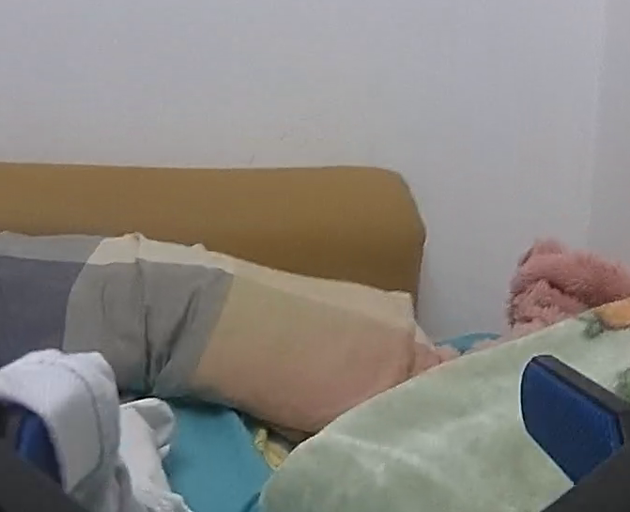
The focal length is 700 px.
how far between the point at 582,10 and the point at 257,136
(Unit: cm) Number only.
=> 57.1
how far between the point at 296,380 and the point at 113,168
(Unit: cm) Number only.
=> 49.5
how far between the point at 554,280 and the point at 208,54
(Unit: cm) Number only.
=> 59.2
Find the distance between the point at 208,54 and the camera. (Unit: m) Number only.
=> 1.004
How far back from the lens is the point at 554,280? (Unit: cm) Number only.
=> 75.3
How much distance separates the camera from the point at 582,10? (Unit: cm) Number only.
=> 104.3
